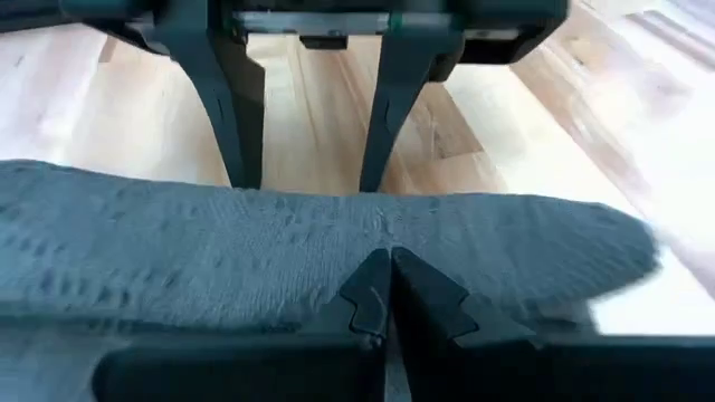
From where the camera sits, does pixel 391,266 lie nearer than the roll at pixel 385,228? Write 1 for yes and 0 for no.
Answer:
1
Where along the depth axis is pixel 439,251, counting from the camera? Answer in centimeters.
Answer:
That's 10.9 cm.
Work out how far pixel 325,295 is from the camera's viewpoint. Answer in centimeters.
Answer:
Around 9.8 cm.
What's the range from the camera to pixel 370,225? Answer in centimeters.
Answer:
Maybe 11.4 cm.
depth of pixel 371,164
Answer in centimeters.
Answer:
Its depth is about 14.9 cm.
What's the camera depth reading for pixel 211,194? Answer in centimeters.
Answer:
11.9 cm or so.
